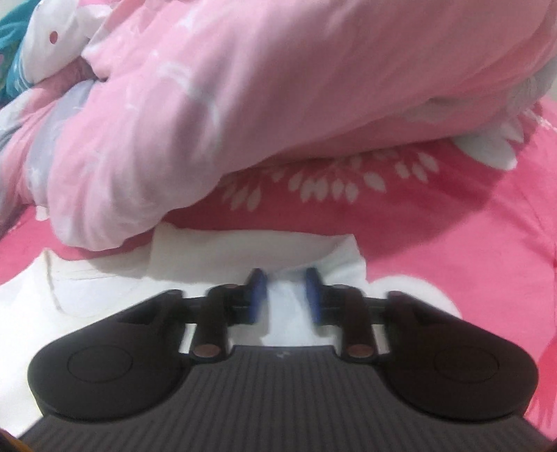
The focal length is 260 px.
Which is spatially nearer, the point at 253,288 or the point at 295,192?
the point at 253,288

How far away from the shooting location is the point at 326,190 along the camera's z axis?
0.665 ft

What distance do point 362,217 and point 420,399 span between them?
0.16 meters

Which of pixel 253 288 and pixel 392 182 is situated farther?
pixel 392 182

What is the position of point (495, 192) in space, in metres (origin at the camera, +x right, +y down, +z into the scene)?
(0.201, -0.022, 0.183)

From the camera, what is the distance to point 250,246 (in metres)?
0.17

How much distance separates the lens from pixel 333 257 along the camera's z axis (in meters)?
0.16

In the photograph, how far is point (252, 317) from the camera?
0.10 metres

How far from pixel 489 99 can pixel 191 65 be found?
201 millimetres

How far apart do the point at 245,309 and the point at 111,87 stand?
0.20 meters

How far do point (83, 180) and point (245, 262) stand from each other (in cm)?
12.3

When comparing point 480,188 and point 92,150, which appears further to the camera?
point 480,188

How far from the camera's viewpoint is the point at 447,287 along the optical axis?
0.15 metres

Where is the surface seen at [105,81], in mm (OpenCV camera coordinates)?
(-195, -147, 207)

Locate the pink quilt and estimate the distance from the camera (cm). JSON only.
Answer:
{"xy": [243, 103], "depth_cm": 6.3}

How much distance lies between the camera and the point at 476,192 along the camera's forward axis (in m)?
0.19

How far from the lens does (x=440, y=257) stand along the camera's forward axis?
0.527 ft

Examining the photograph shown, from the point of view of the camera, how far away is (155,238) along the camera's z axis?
179 mm
